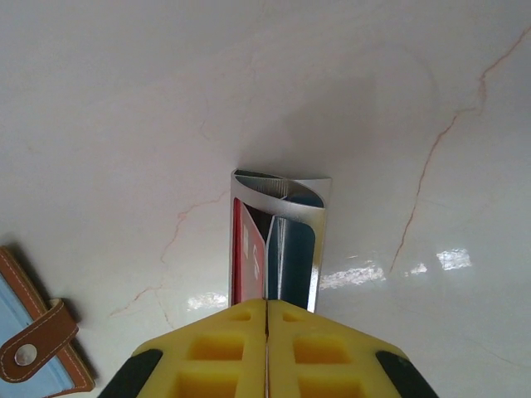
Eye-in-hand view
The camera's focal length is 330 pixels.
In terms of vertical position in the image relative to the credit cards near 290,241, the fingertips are further down.
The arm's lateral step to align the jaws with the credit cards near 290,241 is 0.008 m to the right.
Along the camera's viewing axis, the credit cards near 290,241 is 0.111 m out.
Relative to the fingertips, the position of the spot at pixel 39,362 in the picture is lower.
